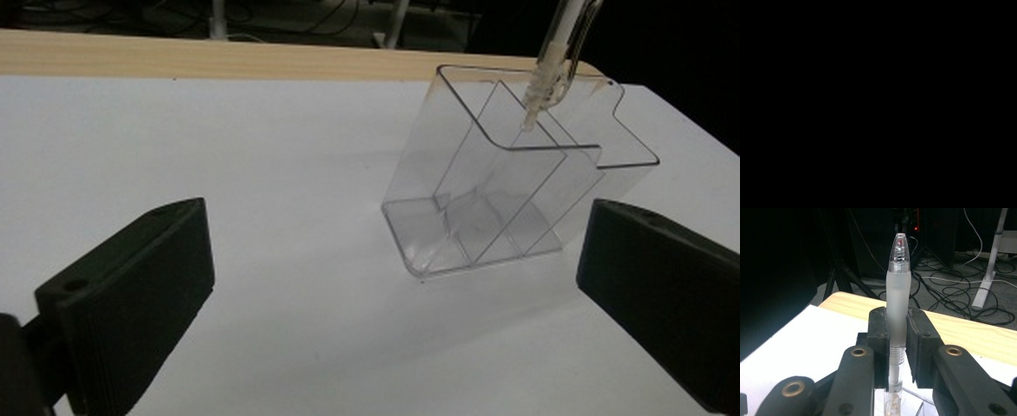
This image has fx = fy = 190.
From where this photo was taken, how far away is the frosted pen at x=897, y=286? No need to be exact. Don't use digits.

nine centimetres

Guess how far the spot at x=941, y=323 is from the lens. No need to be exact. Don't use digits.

thirty-eight centimetres

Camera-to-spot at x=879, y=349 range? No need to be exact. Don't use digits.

eight centimetres

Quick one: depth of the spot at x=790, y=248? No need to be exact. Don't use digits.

one hundred ten centimetres

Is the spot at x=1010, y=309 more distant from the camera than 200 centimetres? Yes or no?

no

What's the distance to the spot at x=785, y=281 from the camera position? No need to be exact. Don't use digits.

one hundred ten centimetres

